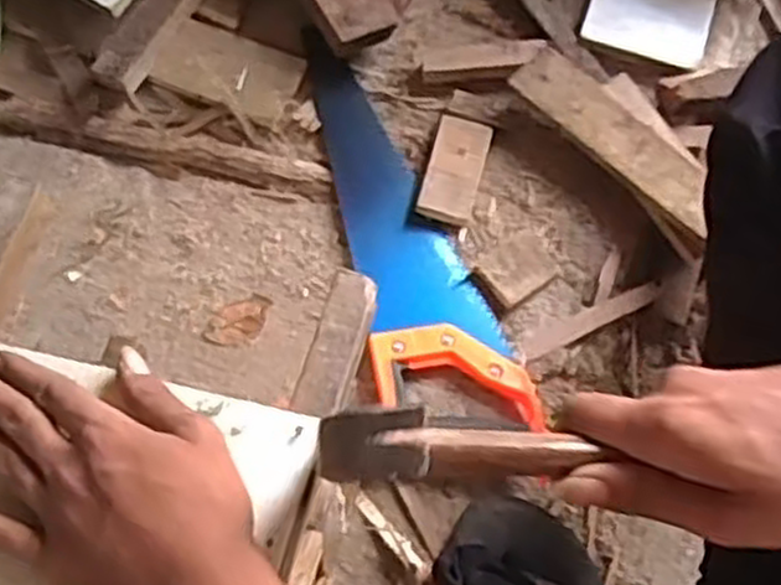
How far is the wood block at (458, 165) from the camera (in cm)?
78.9
